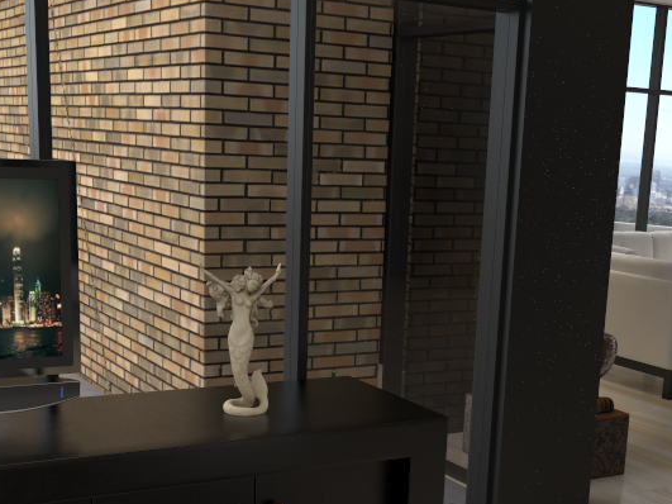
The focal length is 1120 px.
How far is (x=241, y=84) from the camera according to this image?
12.3 ft

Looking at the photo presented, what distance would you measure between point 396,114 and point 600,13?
909mm

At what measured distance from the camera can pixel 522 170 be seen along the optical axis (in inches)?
165

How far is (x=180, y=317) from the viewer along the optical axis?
3.72 metres

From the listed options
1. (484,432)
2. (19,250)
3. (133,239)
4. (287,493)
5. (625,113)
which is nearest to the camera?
(19,250)

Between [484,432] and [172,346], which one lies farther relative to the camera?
[484,432]

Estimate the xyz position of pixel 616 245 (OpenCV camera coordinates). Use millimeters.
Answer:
(2365, -64, 9386)

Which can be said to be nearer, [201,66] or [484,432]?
[201,66]

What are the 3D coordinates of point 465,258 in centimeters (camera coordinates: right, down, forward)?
(49, 3, 424)

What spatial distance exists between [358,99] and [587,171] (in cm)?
100

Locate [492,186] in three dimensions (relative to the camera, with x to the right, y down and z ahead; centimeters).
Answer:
(59, -24, 426)

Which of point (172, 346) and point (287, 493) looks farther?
point (172, 346)

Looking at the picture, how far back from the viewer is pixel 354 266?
402 cm

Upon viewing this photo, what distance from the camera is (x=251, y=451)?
118 inches

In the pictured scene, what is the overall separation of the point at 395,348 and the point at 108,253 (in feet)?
3.71

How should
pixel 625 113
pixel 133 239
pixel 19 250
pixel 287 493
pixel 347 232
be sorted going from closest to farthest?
1. pixel 19 250
2. pixel 287 493
3. pixel 133 239
4. pixel 347 232
5. pixel 625 113

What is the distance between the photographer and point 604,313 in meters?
4.47

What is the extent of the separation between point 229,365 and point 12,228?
107 cm

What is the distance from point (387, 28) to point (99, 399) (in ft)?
5.28

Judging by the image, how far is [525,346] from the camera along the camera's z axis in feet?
14.1

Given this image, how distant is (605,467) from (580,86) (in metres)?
1.93

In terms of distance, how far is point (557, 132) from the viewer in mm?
4252

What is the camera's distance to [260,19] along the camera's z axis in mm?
3754
